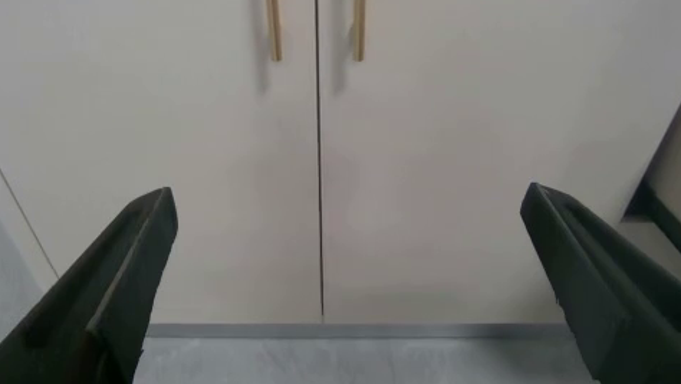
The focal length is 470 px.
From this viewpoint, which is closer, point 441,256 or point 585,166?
point 585,166

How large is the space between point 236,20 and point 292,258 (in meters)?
0.332

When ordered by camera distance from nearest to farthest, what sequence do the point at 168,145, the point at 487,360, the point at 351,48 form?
the point at 351,48 < the point at 168,145 < the point at 487,360

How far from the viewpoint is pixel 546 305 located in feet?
2.450

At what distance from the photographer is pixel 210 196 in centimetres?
60.3

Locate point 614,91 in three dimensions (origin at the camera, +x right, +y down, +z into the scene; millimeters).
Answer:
(297, -109, 534)

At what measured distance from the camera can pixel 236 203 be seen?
611 millimetres

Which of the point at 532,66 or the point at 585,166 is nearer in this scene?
the point at 532,66

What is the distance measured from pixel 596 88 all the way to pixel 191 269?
0.565 metres

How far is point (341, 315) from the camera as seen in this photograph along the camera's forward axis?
2.460 feet

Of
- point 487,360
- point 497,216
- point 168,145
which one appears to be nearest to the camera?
point 168,145

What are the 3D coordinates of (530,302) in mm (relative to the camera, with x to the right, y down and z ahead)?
(298, 174, 744)

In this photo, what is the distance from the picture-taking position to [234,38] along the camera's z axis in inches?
19.10

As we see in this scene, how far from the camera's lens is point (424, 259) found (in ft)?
2.229

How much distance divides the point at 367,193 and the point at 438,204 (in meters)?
0.096

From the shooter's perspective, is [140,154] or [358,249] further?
[358,249]

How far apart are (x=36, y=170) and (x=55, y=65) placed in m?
0.152

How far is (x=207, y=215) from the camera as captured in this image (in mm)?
621

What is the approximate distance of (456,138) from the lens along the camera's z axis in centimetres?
56.3

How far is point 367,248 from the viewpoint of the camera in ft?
2.182

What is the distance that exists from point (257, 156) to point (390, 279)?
28.0 cm

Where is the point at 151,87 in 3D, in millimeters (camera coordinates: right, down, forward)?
(-207, -114, 513)

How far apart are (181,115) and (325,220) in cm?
22.6
